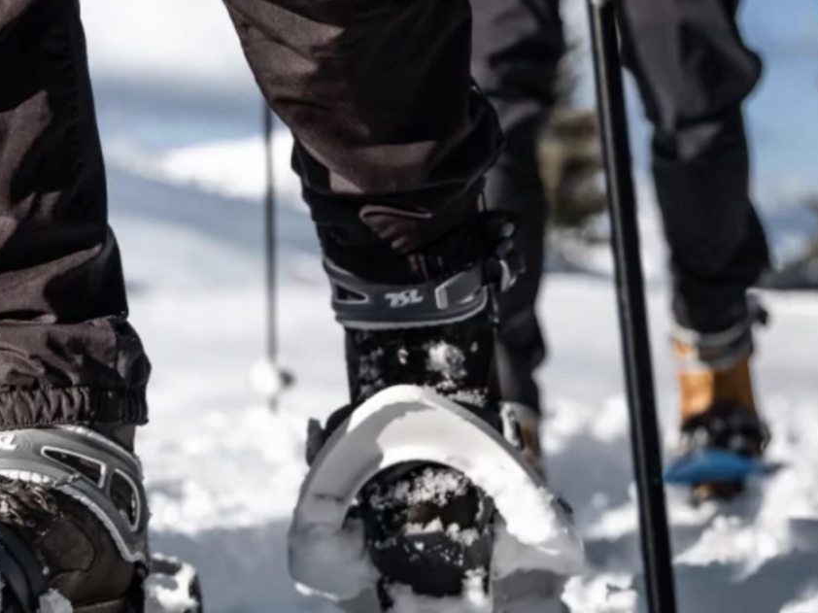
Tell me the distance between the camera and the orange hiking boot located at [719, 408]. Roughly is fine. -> 2.5 m
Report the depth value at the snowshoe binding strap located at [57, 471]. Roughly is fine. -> 1.5 m
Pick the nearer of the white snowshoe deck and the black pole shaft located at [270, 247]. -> the white snowshoe deck
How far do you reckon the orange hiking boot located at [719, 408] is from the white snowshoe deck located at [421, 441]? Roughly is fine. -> 1.0 m
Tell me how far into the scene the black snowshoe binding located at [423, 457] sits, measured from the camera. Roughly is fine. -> 1.7 m
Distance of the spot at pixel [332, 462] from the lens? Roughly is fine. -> 1.7 m
